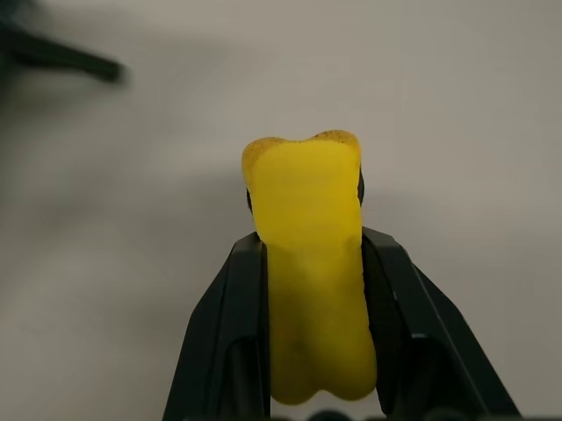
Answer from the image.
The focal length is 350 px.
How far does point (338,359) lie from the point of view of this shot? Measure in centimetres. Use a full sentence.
Point (338,359) has a depth from the camera of 7.6 centimetres.
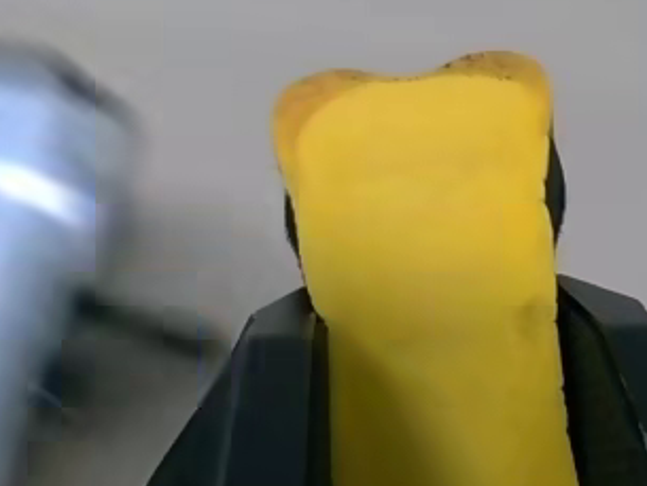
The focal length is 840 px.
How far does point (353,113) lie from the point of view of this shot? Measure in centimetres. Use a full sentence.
Point (353,113) has a depth from the camera of 8.9 centimetres.
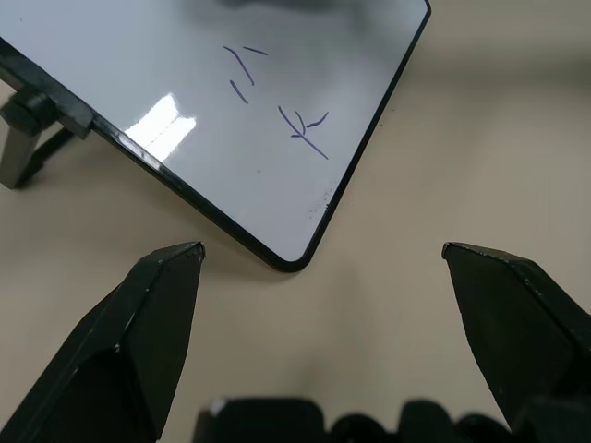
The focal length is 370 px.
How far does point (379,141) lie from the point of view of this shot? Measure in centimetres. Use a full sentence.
Point (379,141) has a depth from the camera of 20.9 centimetres.
